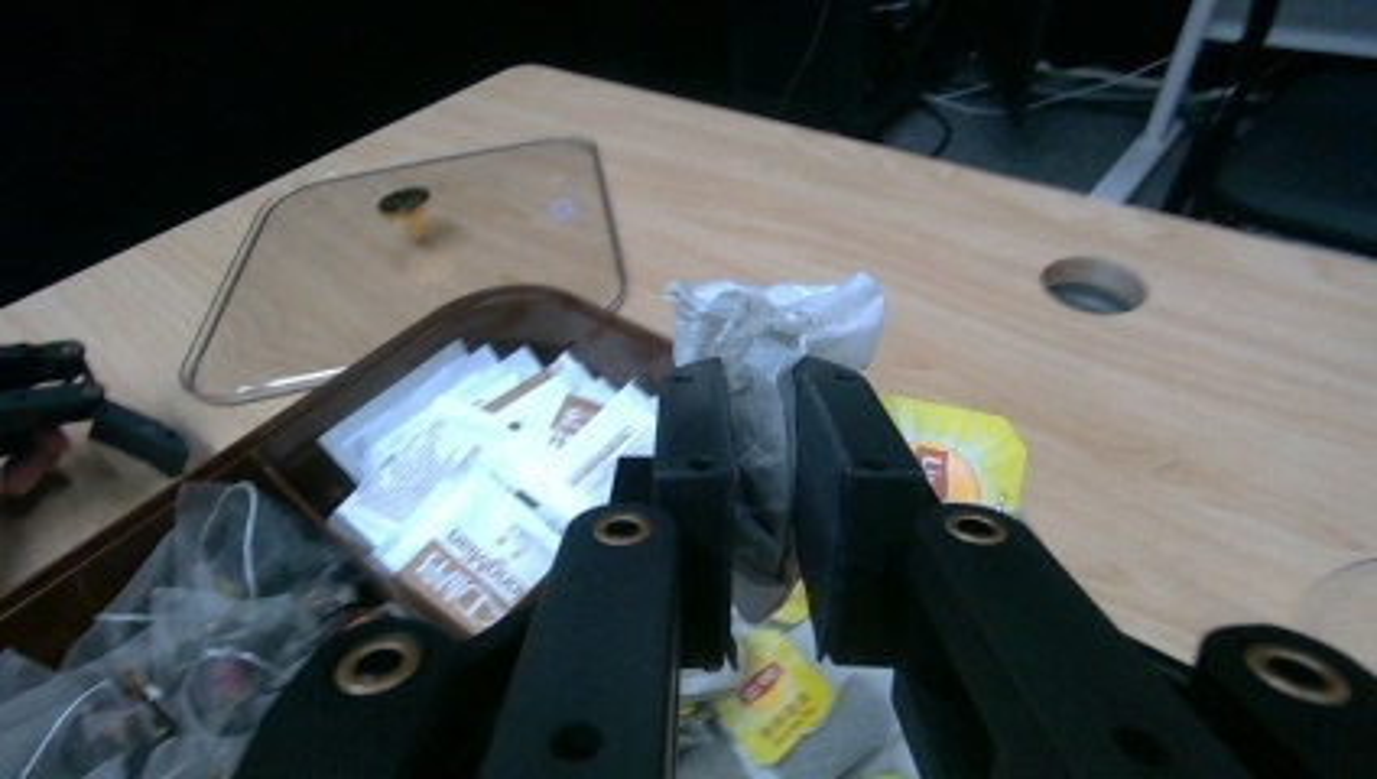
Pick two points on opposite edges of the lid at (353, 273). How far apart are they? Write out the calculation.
Actual size: about 25.6 cm
Edge pixels: (208, 312), (609, 206)
Apparent size = sqrt((609 - 208)^2 + (312 - 206)^2) = 415 px
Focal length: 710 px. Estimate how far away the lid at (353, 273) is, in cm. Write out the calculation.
Distance from the camera = focal length * actual size / apparent size = 710 * 25.6 / 415 = 43.8 cm
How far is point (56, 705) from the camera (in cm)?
20.1
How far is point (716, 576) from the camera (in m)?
0.078
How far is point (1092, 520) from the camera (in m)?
0.265
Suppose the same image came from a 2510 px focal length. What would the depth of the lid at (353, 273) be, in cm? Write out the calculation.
Distance from the camera = focal length * actual size / apparent size = 2510 * 25.6 / 415 = 154.8 cm
